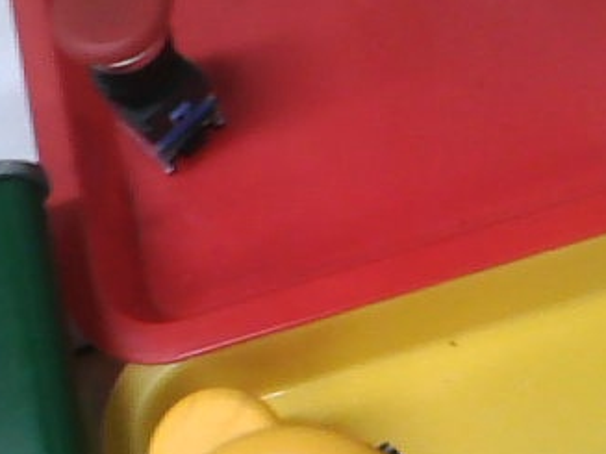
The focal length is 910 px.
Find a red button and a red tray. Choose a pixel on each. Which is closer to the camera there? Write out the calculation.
Red button: pixel (112, 8), depth ~ 28.4 cm
Red tray: pixel (453, 104), depth ~ 33.9 cm
Comparison: 28.4 < 33.9
Closer: red button
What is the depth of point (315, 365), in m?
0.316
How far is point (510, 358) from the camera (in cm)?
31.2
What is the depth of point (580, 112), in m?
0.329
